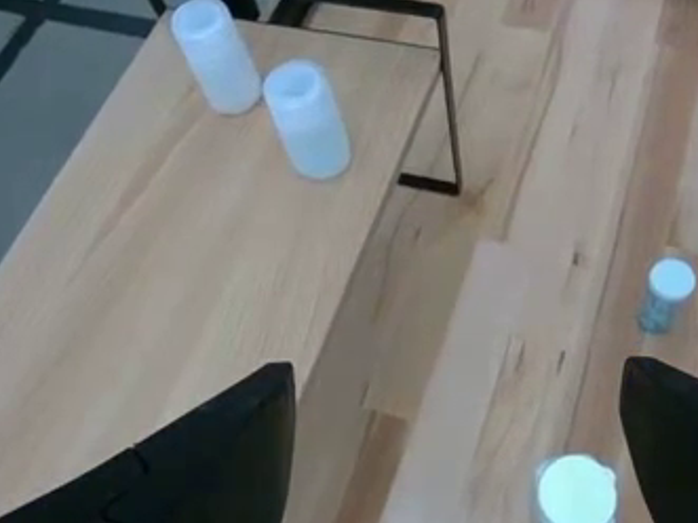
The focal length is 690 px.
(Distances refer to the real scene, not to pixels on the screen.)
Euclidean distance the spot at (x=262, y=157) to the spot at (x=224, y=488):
0.335 m.
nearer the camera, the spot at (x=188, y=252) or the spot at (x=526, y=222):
The spot at (x=188, y=252).
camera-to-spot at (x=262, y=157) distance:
0.397 m.
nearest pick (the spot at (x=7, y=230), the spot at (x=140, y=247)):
The spot at (x=140, y=247).
